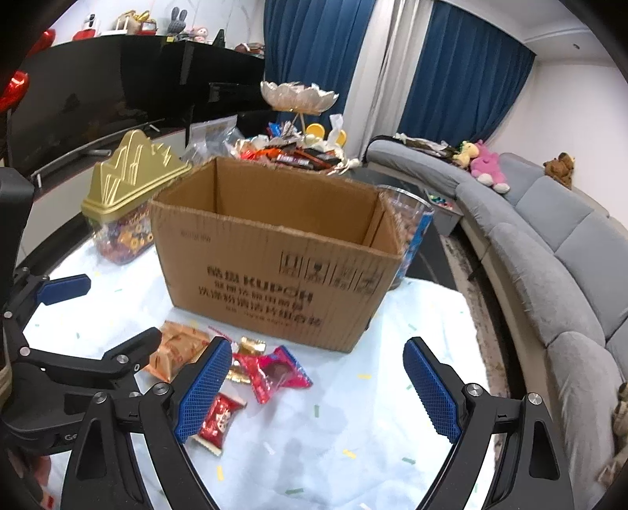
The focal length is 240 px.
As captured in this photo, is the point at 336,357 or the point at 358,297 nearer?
the point at 358,297

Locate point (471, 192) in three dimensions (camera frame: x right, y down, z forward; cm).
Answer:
(101.5, -51.0, 130.7)

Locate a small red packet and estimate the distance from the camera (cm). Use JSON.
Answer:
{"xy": [217, 420], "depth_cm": 17.1}

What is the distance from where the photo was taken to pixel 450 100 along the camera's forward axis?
69.51 inches

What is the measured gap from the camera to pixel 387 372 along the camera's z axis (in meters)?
0.262

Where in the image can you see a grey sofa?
(550,251)

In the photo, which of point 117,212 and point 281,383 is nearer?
point 281,383

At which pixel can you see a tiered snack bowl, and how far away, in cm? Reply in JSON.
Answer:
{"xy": [299, 97], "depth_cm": 43.3}

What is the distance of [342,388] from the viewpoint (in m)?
0.238

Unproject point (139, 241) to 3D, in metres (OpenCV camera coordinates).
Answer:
(-0.289, -0.046, 0.314)

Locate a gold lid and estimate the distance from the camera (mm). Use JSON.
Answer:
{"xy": [126, 188], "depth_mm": 260}

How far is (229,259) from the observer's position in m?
0.199

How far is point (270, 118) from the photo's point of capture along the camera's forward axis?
208.3 cm

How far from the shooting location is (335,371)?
254 millimetres

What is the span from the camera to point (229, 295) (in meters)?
0.231

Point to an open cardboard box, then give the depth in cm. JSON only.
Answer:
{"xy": [274, 259], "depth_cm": 19.2}

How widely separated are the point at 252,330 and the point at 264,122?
234.0 cm

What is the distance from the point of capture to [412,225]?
307 mm

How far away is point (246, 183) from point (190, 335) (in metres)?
0.204

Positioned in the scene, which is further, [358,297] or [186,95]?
[186,95]

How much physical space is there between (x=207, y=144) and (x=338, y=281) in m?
0.501

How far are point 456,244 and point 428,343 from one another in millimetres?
1464
